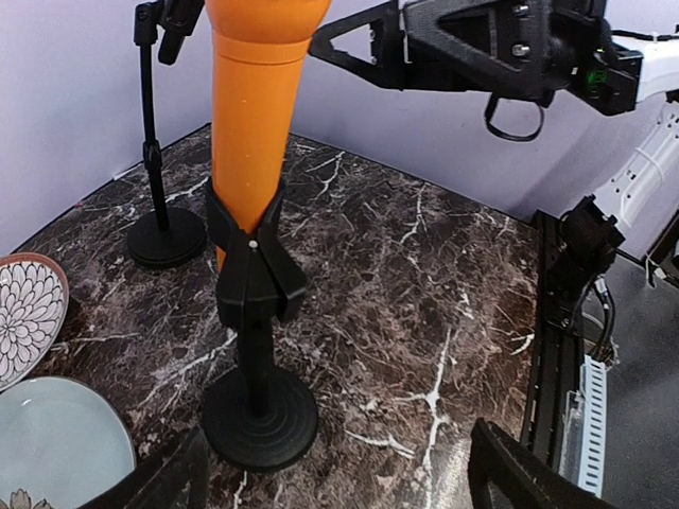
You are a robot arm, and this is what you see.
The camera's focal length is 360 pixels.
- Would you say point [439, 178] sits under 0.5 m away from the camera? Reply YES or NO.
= NO
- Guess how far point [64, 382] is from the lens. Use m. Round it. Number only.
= 0.28
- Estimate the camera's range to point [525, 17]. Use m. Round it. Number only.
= 0.13
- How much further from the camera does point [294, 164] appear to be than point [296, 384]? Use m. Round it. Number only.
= 0.31
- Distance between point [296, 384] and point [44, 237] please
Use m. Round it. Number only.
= 0.44
